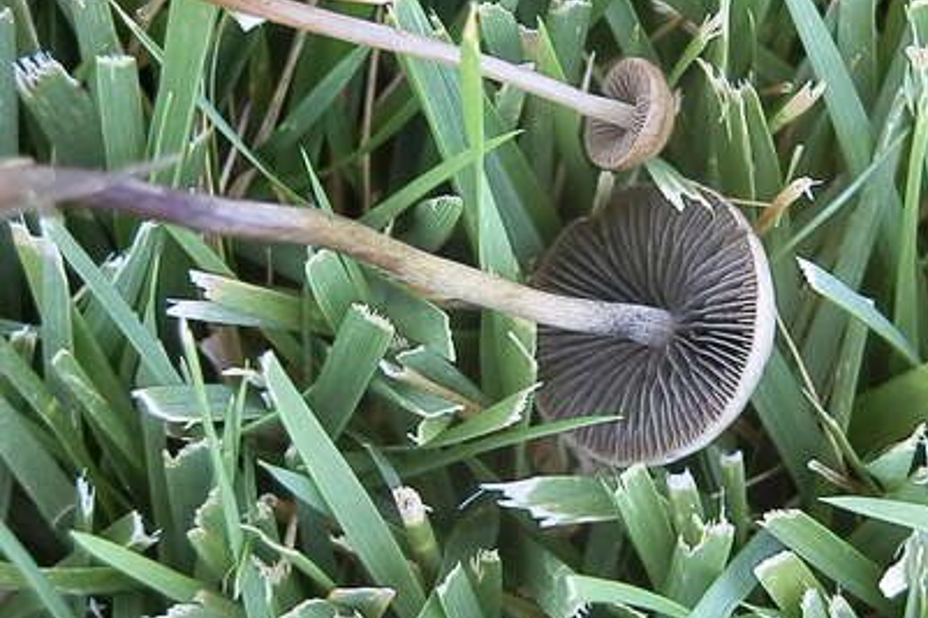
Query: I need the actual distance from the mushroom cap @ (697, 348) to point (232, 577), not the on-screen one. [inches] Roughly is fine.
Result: ~2 inches
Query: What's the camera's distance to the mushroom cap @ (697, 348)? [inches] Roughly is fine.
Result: ~9 inches
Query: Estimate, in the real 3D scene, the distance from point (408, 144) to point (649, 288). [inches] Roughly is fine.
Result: ~1 inch
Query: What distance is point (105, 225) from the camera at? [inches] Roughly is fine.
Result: ~9 inches
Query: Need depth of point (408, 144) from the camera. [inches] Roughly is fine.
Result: ~10 inches
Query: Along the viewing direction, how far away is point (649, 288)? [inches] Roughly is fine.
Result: ~9 inches
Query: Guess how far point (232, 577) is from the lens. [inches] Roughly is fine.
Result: ~9 inches
